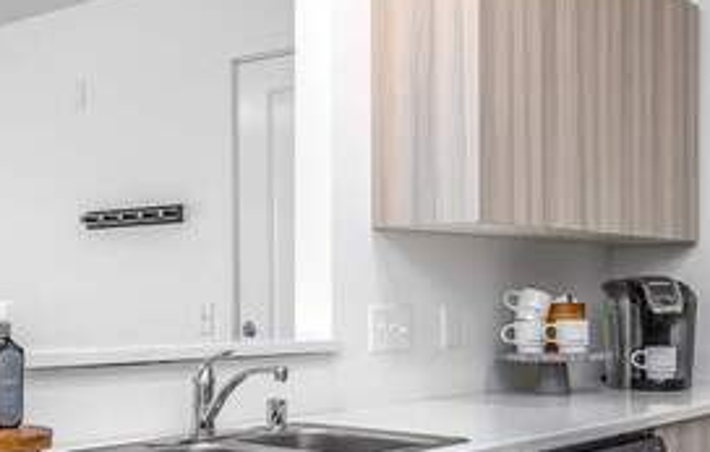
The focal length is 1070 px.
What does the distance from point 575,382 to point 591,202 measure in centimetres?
75

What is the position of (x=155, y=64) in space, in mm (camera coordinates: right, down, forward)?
(-796, -645, 4437)

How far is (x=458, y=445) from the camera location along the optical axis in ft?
6.66

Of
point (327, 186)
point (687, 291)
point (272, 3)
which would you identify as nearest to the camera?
point (327, 186)

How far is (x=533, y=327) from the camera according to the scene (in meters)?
3.05

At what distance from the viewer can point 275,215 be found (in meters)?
4.06

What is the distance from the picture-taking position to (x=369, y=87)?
2.75m

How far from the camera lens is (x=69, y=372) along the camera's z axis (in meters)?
2.10

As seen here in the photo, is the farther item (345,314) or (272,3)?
(272,3)

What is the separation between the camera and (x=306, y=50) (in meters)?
2.69

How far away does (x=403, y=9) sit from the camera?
107 inches

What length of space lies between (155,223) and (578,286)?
1726 mm

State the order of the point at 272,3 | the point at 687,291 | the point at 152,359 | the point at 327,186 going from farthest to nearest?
the point at 272,3
the point at 687,291
the point at 327,186
the point at 152,359

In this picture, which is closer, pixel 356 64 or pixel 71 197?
pixel 356 64

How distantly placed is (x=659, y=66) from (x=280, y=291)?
162 cm

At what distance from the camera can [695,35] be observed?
11.3 feet

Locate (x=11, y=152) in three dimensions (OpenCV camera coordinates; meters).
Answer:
(-1.51, -0.32, 4.89)

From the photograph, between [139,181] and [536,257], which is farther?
[139,181]

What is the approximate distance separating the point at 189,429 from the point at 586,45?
147cm

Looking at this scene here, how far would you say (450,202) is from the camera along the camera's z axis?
2.56 meters

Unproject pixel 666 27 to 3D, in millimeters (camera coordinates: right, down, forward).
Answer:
(959, -606, 3283)

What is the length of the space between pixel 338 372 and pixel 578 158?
86cm

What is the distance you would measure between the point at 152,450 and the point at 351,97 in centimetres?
104
